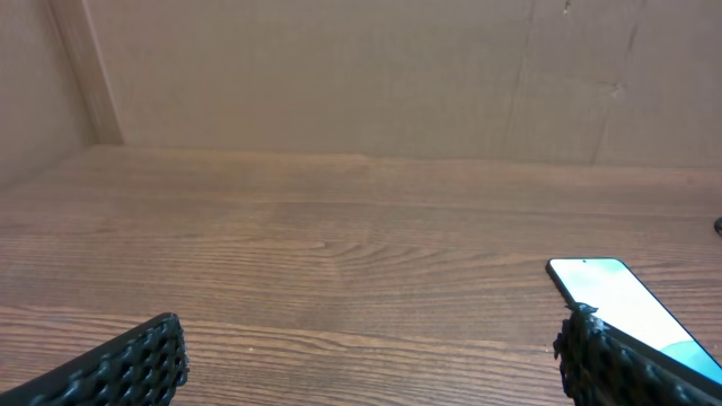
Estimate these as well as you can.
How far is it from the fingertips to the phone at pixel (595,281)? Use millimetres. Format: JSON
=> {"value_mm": 329}
